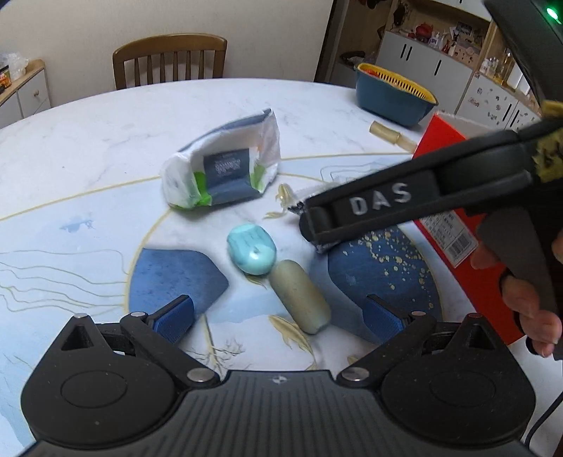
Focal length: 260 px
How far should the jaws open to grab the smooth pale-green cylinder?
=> About 23 mm.
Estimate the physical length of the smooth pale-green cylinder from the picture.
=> Estimated 50 mm.
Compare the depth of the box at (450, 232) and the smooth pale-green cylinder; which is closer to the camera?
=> The smooth pale-green cylinder sits closer.
